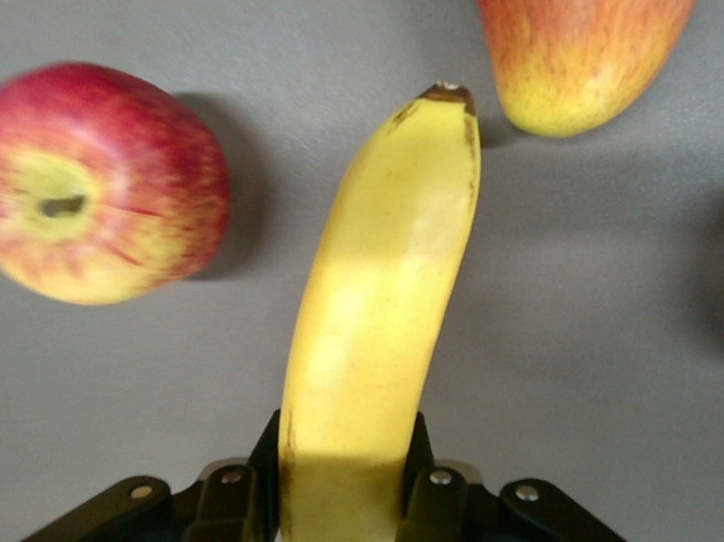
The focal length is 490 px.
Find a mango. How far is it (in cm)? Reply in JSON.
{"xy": [583, 33], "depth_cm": 13.0}
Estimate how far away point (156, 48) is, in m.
0.183
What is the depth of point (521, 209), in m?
0.185
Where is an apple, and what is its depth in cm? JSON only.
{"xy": [90, 182], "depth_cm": 13.1}
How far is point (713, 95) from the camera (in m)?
0.171
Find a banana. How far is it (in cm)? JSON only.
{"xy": [374, 316], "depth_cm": 12.4}
